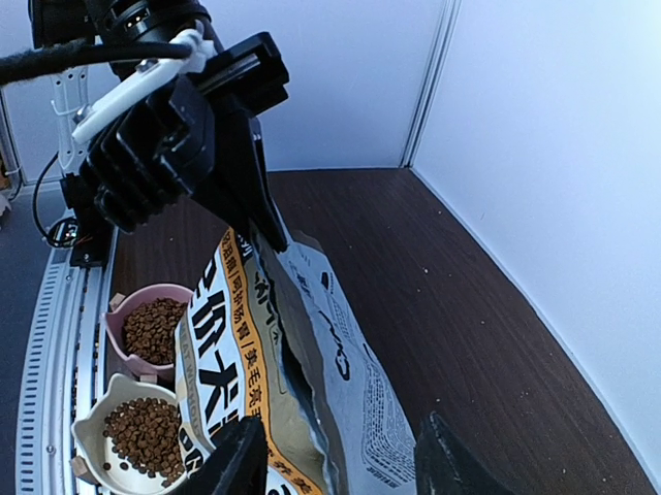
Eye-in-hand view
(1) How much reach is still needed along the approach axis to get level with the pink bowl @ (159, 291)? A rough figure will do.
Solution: 29 cm
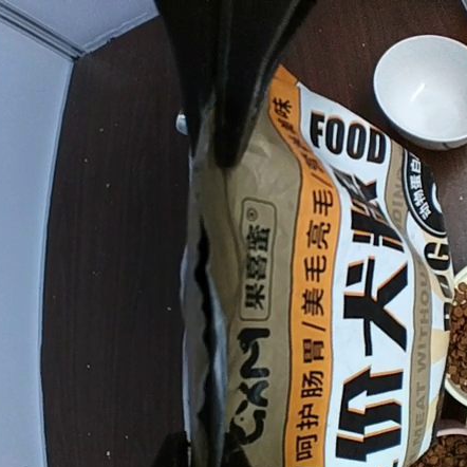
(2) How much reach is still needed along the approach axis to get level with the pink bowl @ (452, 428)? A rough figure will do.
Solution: 8 cm
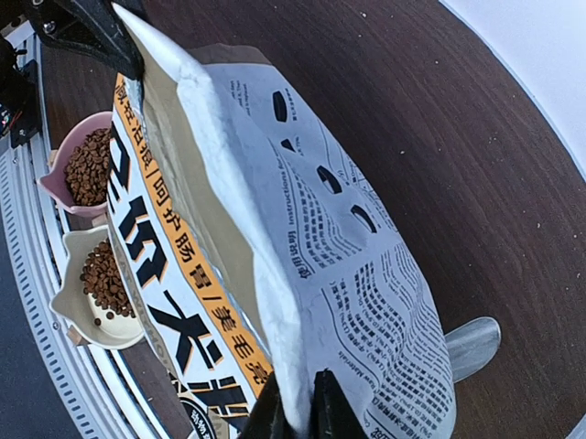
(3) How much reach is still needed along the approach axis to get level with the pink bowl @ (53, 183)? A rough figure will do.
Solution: 21 cm
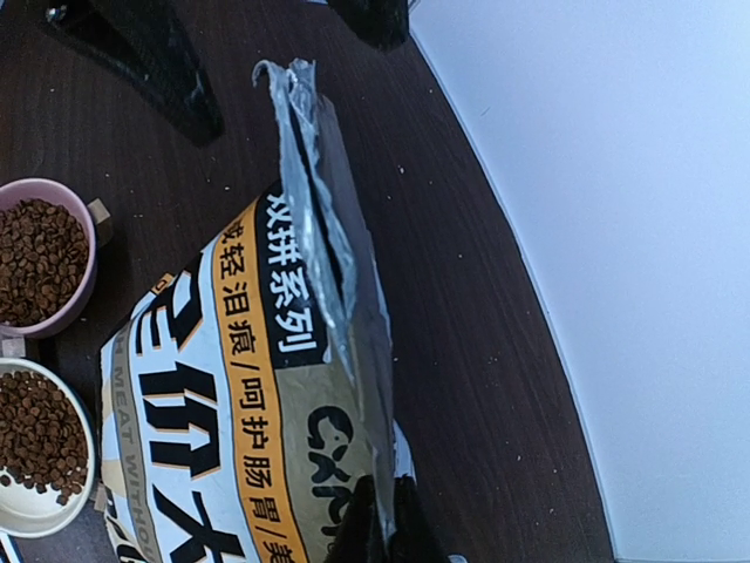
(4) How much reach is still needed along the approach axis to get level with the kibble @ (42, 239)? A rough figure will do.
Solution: 16 cm
